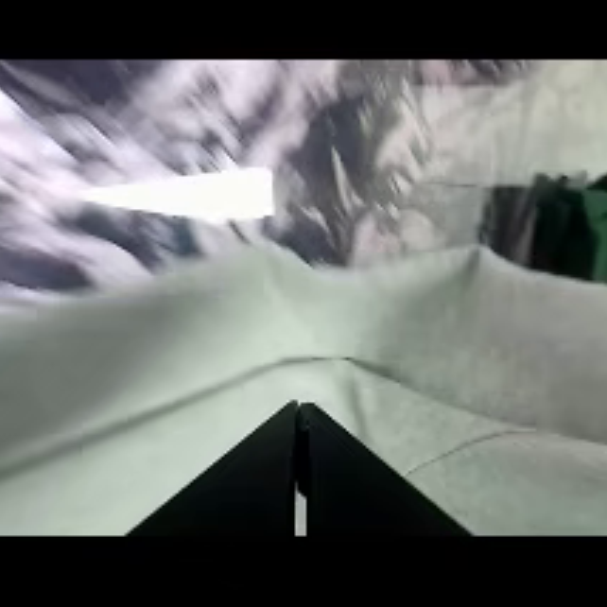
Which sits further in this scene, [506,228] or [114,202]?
[506,228]

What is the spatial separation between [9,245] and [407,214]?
24.0cm

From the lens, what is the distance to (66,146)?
0.699 ft

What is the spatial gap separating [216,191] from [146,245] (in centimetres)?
3.9

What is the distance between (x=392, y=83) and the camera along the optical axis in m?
0.35

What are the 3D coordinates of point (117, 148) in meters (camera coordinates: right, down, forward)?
(-0.063, -0.052, 0.229)

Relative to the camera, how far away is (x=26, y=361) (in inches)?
8.65

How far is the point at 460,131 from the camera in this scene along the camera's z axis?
422 mm

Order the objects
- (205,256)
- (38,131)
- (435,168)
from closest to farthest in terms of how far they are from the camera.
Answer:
(38,131)
(205,256)
(435,168)

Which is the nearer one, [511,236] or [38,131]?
[38,131]

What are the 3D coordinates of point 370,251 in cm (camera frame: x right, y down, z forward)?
(3.6, -2.8, 36.9)

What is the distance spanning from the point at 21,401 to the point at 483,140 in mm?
341

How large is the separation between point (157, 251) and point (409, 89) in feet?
0.60

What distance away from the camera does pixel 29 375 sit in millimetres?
221

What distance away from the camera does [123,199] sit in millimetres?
235

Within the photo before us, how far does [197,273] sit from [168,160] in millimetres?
47

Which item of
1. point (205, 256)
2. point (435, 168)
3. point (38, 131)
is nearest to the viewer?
point (38, 131)

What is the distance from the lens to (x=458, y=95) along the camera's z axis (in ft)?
1.34

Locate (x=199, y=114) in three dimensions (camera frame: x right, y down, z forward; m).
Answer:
(-0.039, -0.070, 0.254)

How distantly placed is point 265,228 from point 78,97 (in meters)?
0.11

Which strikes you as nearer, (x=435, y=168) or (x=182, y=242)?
(x=182, y=242)

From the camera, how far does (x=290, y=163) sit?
301 millimetres

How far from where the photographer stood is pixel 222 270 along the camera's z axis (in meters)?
0.28
